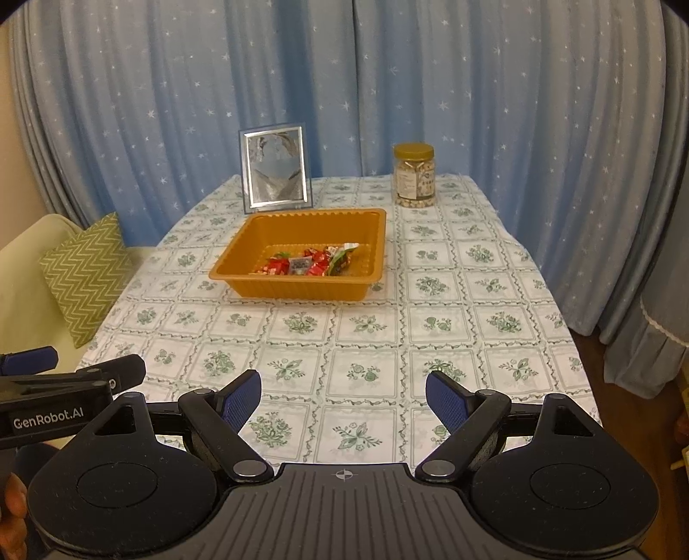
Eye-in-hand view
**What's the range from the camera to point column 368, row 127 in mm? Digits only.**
865

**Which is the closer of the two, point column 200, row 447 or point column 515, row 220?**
point column 200, row 447

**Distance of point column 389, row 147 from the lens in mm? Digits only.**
935

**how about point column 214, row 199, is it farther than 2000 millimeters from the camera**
No

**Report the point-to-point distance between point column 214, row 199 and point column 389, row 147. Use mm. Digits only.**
565

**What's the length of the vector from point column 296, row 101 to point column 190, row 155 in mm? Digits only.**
424

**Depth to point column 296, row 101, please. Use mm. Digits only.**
870

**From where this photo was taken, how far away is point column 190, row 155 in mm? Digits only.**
973

